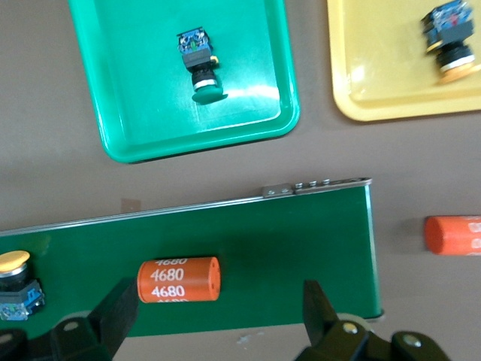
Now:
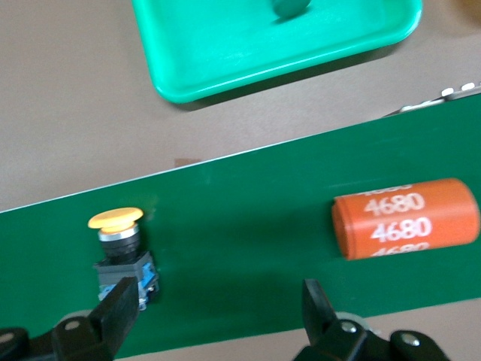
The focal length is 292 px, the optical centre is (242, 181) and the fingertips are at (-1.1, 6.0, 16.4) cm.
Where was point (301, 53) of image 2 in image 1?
[214, 134]
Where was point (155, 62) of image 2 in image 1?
[104, 130]
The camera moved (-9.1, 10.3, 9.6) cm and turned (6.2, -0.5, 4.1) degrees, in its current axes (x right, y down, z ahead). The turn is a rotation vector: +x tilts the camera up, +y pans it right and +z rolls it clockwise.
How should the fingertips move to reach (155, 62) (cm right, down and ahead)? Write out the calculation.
In image 1: (104, 130)
Lens distortion: small
With the camera's turn undone = (104, 130) rotated by (-6.2, 0.5, -4.1) degrees = (106, 172)
Disparity in y = 172 - 62 = 110 px
Pixels from centre = 172 - 181 = -9 px
Depth = (focal length * move down - pixels from centre * move ahead) / disparity = (292 * 10.3 - (-9) * 9.6) / 110 = (3007.6 - (-86.4)) / 110 = 3094 / 110 = 28.1 cm
Right of the camera = (x - centre x) * depth / focal length = (155 - 242) * 28.1 / 292 = -8.4 cm
Down from the camera = (y - centre y) * depth / focal length = (62 - 181) * 28.1 / 292 = -11.5 cm
From the fingertips = (right, down, depth) - fingertips = (-8.4, -11.5, 28.1) - (-1.1, 6.0, 16.4) = (-7.3, -17.5, 11.7) cm
Is that point where the fingertips would close? no
